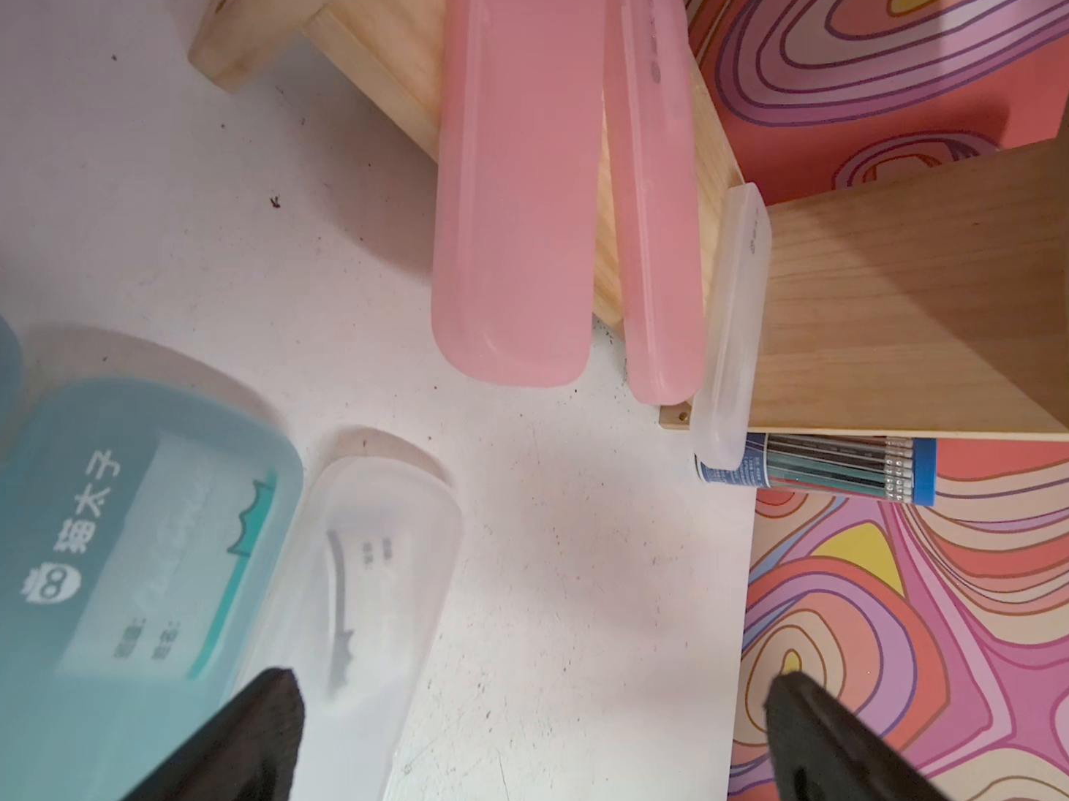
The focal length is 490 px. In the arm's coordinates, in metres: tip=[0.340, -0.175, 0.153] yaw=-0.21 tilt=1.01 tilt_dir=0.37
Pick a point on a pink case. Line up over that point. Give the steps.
Pink case: at (522, 80)
Going straight down, the gripper lands at: (258, 581)
Error right in the picture ≈ 0.055 m
Error up in the picture ≈ 0.165 m
Picture right, in the arm's axes = (cos(yaw), sin(yaw)) = (cos(-0.21), sin(-0.21)) = (0.978, -0.208)
Picture up, in the arm's axes = (-sin(yaw), cos(yaw)) = (0.208, 0.978)
Move = error right · picture right + error up · picture up = 0.055 · (0.978, -0.208) + 0.165 · (0.208, 0.978) = (0.088, 0.150) m
Target = tip + move = (0.340, -0.175) + (0.088, 0.150) = (0.428, -0.025) m
Distance to move = √(0.088² + 0.150²) = 0.174 m
Lined up before moving (within 0.02 m)? 0.174 ≥ 0.02, so no
